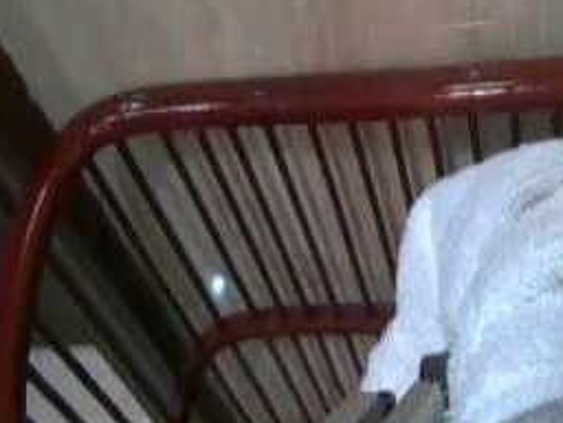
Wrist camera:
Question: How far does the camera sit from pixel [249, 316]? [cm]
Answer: 42.2

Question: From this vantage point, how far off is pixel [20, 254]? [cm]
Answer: 36.1

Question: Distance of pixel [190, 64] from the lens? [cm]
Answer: 31.2

